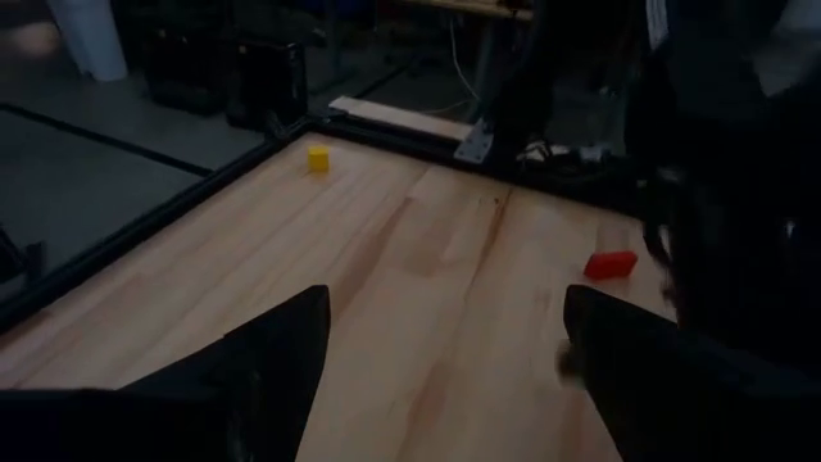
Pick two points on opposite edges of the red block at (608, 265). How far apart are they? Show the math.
Actual size ≈ 6.3 cm
Endpoints: (585, 267), (636, 263)
Apparent size = √((636 - 585)² + (267 - 263)²) = 51 px
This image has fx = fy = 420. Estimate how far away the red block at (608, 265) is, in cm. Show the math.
Depth = focal length · actual size / apparent size = 420 · 6.3 / 51 = 51.9 cm
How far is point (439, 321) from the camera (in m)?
0.450
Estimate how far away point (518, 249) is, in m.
0.560
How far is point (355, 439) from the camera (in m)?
0.345
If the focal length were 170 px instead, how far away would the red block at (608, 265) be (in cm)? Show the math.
Depth = focal length · actual size / apparent size = 170 · 6.3 / 51 = 21.0 cm
